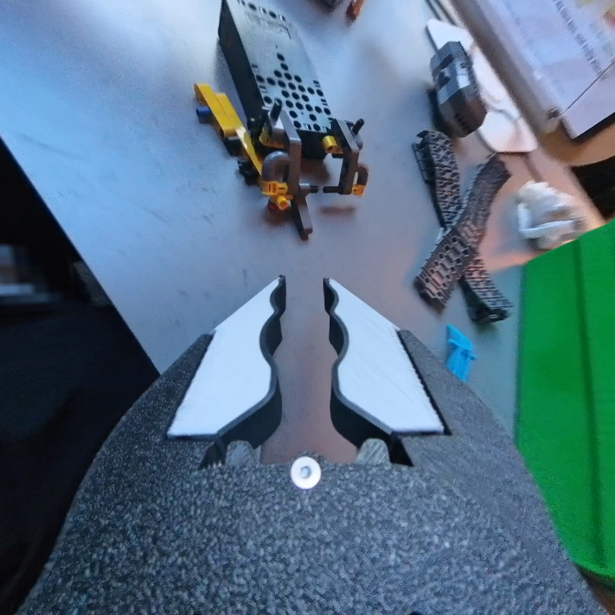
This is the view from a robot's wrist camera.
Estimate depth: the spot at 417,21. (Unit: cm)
38.1
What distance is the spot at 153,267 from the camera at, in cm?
13.5
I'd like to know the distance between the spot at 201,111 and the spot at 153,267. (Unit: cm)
11.1
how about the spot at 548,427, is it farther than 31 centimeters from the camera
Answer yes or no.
no
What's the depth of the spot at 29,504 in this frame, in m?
0.152
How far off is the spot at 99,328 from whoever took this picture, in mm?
210
